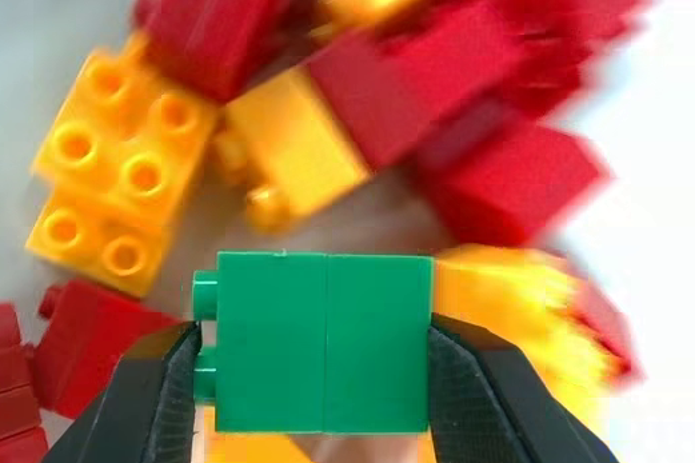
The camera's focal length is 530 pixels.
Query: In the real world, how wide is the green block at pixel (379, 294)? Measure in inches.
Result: About 0.7 inches across.
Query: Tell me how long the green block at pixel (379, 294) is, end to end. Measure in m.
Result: I'd say 0.031 meters.
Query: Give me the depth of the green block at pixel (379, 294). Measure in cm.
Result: Roughly 9.4 centimeters.
